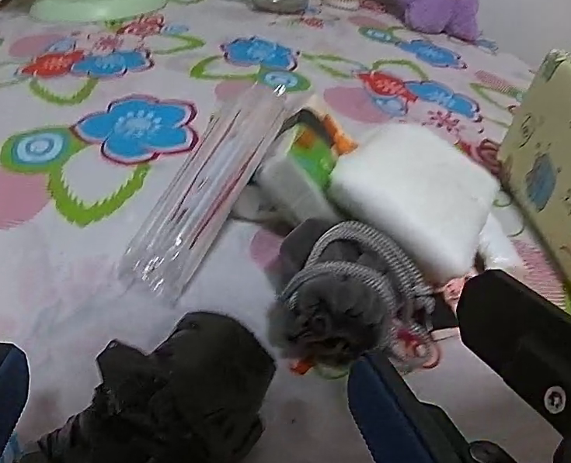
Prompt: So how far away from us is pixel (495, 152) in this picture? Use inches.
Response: Roughly 13.6 inches.

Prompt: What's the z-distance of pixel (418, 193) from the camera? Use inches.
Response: Roughly 8.0 inches.

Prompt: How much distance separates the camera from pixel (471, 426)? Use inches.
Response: Roughly 6.6 inches.

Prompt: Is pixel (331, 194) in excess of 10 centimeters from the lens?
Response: Yes.

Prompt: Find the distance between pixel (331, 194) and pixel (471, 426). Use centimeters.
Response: Roughly 11.3 centimeters.

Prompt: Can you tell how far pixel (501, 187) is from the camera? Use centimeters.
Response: Roughly 30.7 centimeters.

